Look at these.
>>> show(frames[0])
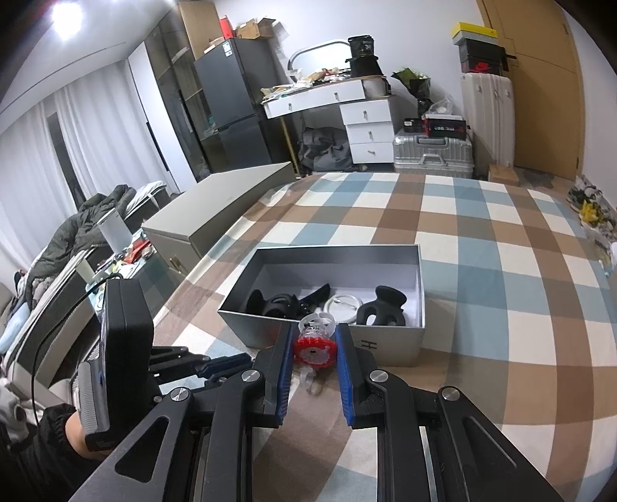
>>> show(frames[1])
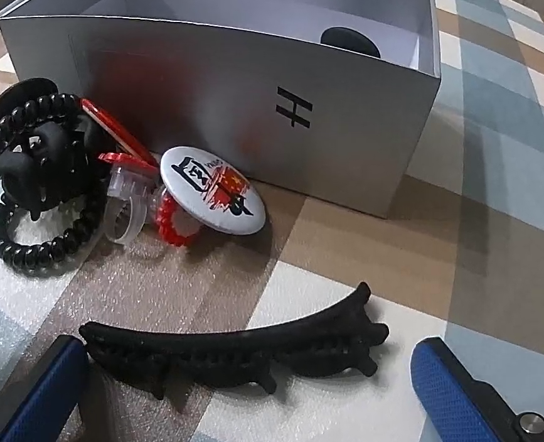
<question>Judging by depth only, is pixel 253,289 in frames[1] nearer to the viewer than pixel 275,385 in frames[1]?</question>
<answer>nope</answer>
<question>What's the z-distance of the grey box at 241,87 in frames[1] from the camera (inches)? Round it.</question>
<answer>Close to 5 inches.</answer>
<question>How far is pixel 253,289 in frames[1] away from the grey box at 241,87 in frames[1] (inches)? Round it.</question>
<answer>About 3 inches apart.</answer>
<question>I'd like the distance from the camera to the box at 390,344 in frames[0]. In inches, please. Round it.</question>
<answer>It's about 7 inches away.</answer>
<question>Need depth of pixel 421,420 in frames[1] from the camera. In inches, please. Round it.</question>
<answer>Its depth is about 4 inches.</answer>
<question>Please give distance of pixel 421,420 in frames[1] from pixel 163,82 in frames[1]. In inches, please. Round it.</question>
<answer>It's about 6 inches.</answer>
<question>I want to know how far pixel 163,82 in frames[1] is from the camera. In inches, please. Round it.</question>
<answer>5 inches or so.</answer>
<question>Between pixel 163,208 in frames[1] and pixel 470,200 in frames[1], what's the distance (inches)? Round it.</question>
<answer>Around 5 inches.</answer>
